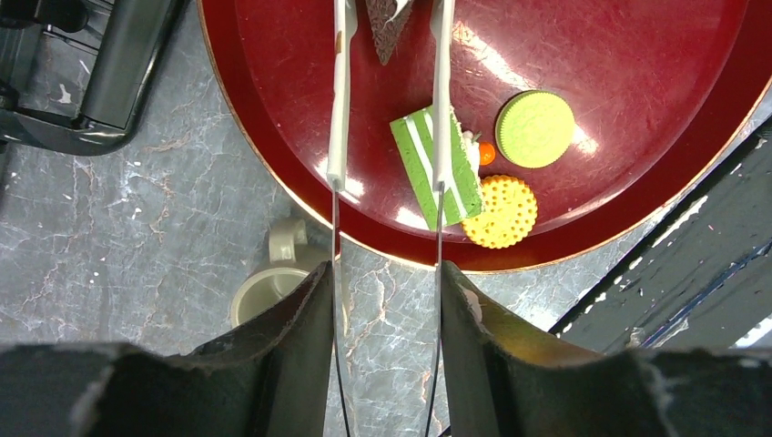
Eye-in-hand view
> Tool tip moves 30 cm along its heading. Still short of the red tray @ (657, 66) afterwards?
no
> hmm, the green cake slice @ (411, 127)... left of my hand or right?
right
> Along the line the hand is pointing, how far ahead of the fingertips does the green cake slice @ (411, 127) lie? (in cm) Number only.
8.9
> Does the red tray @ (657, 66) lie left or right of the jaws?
right
